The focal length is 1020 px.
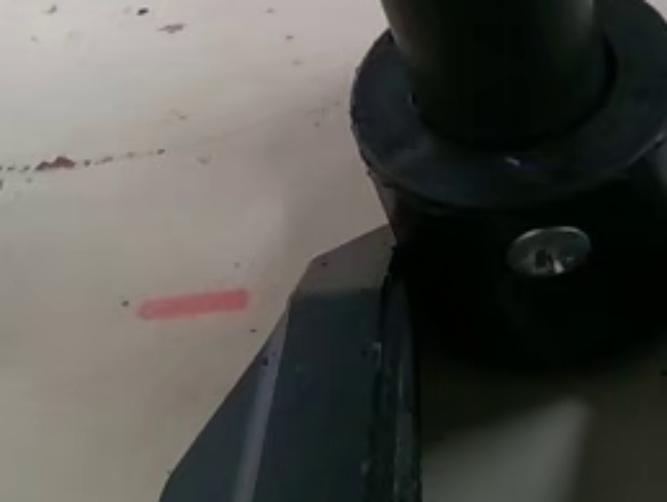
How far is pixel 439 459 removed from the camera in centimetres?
9.6

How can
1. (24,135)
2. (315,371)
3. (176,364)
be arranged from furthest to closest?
(24,135) > (176,364) > (315,371)

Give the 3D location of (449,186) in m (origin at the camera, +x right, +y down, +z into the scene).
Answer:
(0.009, -0.005, 0.078)

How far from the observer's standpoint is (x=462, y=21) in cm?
7.1

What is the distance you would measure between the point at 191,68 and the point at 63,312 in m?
0.04

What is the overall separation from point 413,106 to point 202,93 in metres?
0.05

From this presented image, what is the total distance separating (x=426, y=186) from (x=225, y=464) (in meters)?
0.03

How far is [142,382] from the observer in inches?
4.18

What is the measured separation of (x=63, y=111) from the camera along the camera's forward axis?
0.420ft

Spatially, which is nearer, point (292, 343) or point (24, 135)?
point (292, 343)

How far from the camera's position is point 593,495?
0.09m

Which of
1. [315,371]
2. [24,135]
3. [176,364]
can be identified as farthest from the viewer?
[24,135]

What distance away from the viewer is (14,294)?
11.4 centimetres

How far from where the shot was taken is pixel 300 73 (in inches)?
4.94

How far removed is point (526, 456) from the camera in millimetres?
95

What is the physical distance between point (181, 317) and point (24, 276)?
19 mm

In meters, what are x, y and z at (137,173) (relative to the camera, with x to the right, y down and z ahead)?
(-0.023, -0.009, 0.121)

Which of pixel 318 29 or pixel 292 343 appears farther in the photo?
pixel 318 29

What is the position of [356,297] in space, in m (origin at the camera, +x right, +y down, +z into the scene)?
(0.002, 0.003, 0.080)

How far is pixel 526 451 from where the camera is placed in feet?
0.31

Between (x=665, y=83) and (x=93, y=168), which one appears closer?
(x=665, y=83)
